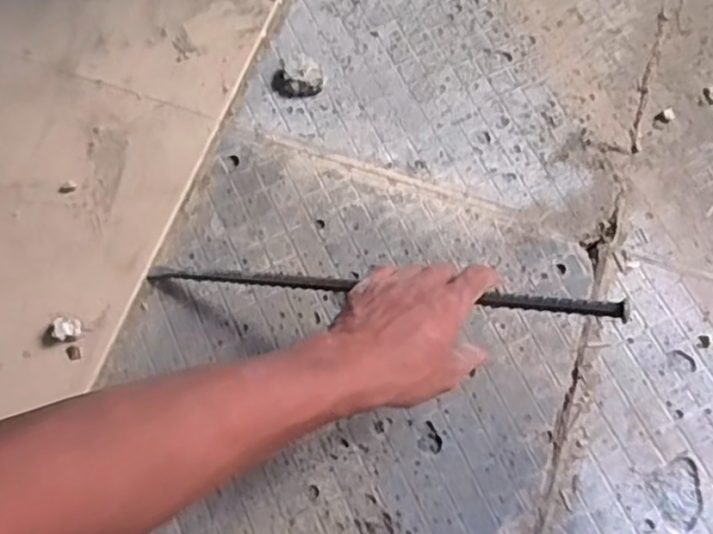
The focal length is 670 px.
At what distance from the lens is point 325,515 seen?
1.797ft

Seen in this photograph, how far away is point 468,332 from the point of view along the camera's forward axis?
1.983 feet

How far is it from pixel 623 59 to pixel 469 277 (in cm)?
36.9

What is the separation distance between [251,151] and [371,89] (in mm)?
138

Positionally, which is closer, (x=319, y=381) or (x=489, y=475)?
(x=319, y=381)

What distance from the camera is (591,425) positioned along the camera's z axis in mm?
572

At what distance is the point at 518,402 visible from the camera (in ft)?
1.90

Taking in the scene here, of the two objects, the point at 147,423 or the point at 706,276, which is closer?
the point at 147,423

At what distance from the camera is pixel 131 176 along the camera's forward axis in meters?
0.64

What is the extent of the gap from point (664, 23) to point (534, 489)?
50.0 centimetres

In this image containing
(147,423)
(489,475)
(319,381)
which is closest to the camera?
(147,423)

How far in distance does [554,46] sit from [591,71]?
0.05m

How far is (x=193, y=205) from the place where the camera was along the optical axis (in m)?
0.64

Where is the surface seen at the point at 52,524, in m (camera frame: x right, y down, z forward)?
(-0.104, 0.087, 0.229)

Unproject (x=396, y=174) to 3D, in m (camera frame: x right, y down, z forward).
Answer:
(0.039, -0.090, 0.652)

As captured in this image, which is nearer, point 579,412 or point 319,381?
point 319,381

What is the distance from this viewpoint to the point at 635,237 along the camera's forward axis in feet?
2.06

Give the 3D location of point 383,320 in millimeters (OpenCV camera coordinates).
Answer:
(17, 34, 426)

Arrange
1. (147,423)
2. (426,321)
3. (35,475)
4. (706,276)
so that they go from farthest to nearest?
1. (706,276)
2. (426,321)
3. (147,423)
4. (35,475)

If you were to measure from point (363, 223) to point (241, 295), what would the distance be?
5.20 inches

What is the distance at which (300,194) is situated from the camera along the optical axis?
0.65 metres

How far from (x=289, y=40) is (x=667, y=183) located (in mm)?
403

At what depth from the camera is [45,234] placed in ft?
2.03
